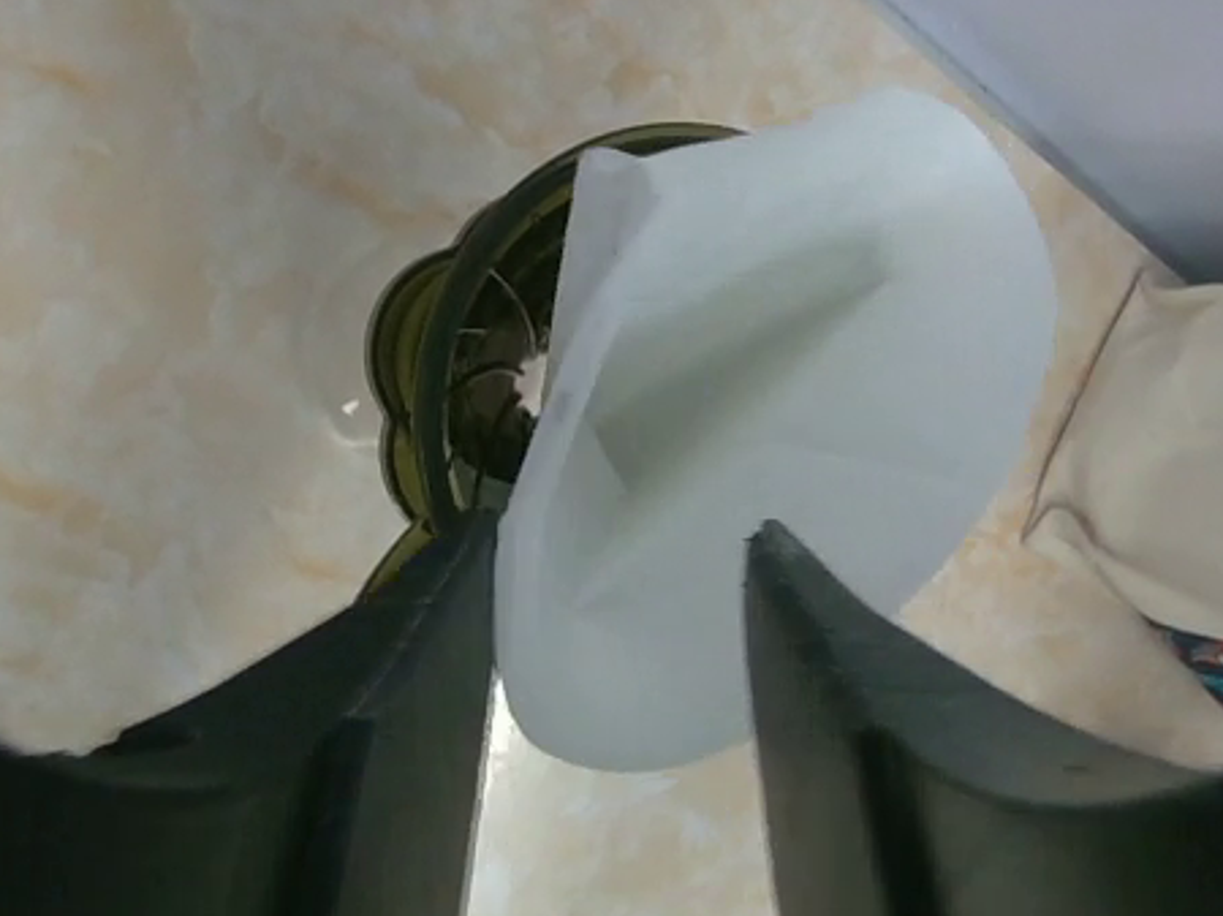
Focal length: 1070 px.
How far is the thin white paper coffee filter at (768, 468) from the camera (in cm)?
18.5
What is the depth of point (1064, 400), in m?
0.512
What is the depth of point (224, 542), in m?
0.368
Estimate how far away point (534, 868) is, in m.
0.424
